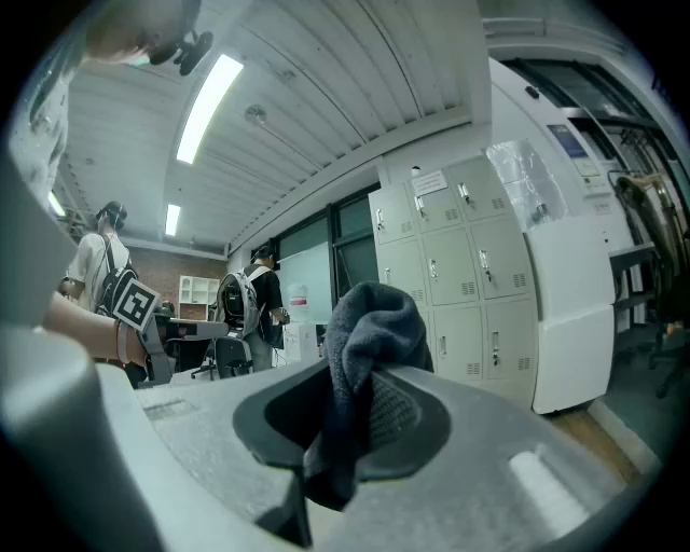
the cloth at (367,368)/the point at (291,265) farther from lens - the point at (291,265)
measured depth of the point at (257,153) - 5.3 ft
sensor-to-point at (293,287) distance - 6.2 ft
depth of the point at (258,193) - 7.7 ft
